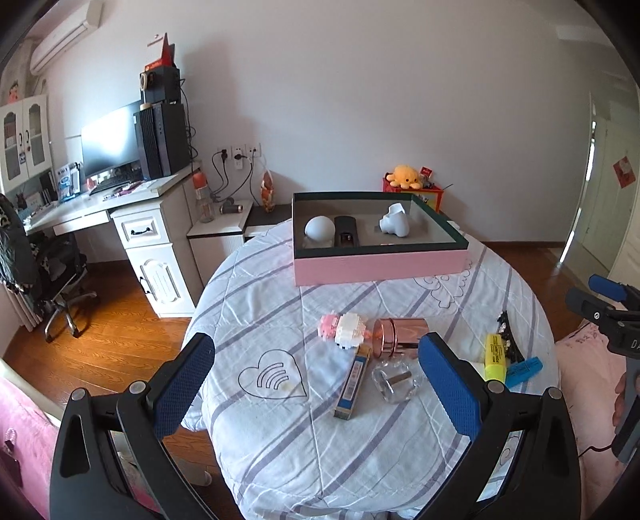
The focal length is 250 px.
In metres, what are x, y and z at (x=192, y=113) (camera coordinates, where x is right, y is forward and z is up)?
(-0.703, 1.097, 0.860)

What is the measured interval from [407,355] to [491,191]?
193.6 cm

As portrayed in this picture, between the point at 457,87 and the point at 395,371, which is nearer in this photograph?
the point at 395,371

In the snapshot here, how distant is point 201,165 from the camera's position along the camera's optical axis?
4.173 feet

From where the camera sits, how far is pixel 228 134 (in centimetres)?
120.4

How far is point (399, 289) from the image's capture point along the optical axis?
343 millimetres

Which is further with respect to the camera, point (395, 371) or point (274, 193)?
point (274, 193)

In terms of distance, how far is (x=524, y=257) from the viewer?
170.1 centimetres

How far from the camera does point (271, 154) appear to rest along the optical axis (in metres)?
1.303

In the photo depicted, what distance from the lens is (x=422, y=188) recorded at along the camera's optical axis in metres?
1.332

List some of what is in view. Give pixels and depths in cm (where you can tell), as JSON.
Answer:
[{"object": "white ceramic holder", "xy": [395, 222], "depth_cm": 44.1}, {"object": "pink storage box", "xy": [380, 263], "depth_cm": 34.5}, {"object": "shiny copper-coloured tin", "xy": [400, 335], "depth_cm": 22.6}, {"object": "clear glass dish", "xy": [395, 379]}, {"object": "slim blue-and-yellow box", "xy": [352, 382], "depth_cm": 20.6}, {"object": "black remote", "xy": [346, 234], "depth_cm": 43.9}]

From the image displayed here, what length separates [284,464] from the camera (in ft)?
0.506

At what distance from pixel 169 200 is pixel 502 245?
255.4 cm

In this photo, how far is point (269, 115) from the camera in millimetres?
1172

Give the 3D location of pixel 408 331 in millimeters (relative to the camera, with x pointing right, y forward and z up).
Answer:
(95, 229, -68)

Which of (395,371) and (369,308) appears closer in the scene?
(395,371)

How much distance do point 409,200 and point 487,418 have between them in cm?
55.5

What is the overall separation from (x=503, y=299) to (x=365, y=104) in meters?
1.297
